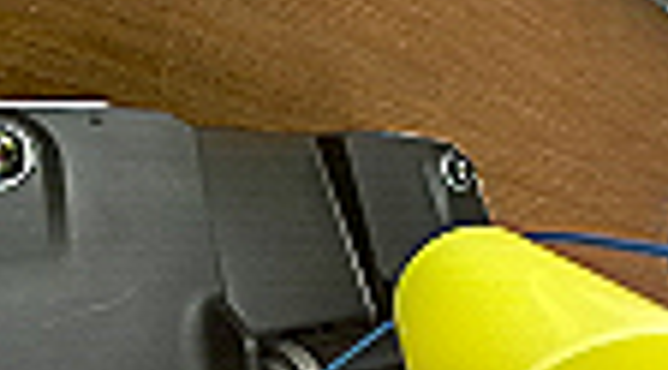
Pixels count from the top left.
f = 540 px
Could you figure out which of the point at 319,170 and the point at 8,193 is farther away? The point at 319,170, I'd say.
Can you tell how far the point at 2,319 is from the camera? It's 401 mm away.
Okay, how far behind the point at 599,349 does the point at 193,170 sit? Depth difference is 353 mm.
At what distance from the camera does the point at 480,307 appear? It's 166 mm away.
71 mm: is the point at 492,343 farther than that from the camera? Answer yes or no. yes
